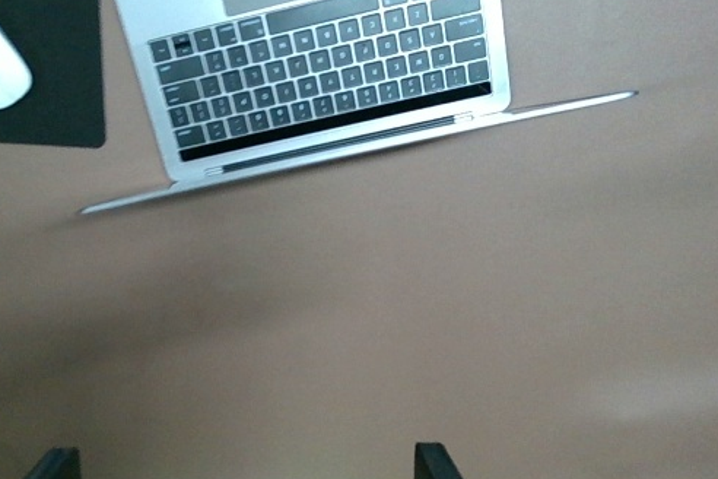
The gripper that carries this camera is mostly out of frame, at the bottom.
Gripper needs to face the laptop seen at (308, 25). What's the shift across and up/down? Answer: You'd go 0.028 m to the right and 0.214 m up.
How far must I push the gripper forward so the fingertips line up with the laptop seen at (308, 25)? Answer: About 0.315 m, forward only.
